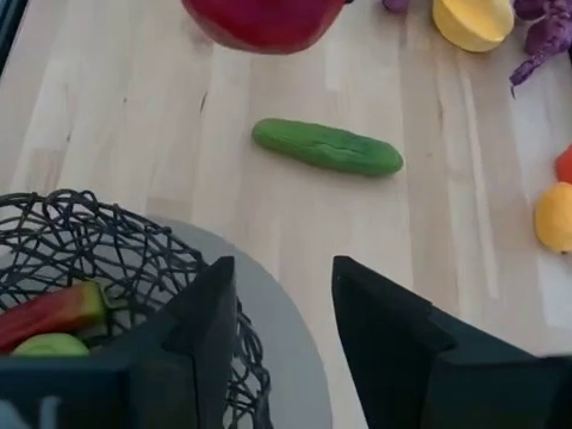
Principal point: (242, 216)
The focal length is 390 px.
How far is the yellow lemon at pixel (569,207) from the fingertips along the camera's axes (x right, y down, z forward)? Express x, y, z in inches as the signed offset from the fingertips to it. [13.1, -0.9, 11.3]
Determine the vector, in inches, from the camera's origin to the cucumber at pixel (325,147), with components along x right, y down, z forward. [3.5, -2.7, 15.9]
